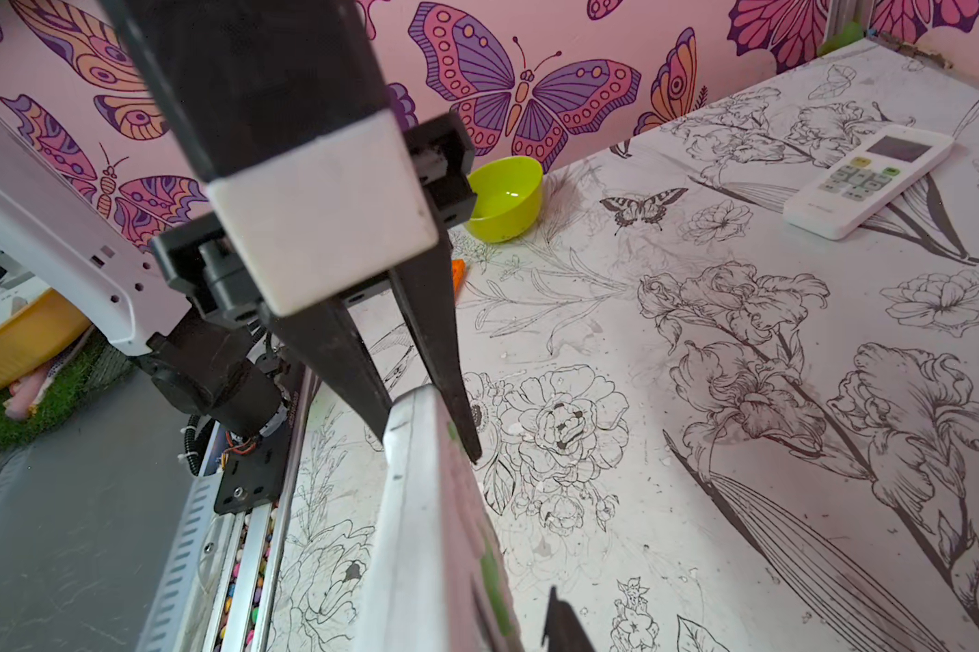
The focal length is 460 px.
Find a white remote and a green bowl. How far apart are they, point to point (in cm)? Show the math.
White remote: pixel (869, 178), depth ≈ 38.8 cm
Green bowl: pixel (508, 180), depth ≈ 56.0 cm
Offset in the image plane ≈ 29.9 cm
Depth offset = 56.0 − 38.8 = 17.2 cm
Straight-line distance = √(offset in the image plane² + depth offset²) = √(29.9² + 17.2²) = 34.5 cm
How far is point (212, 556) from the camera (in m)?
0.42
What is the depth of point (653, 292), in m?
0.42
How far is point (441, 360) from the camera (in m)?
0.15
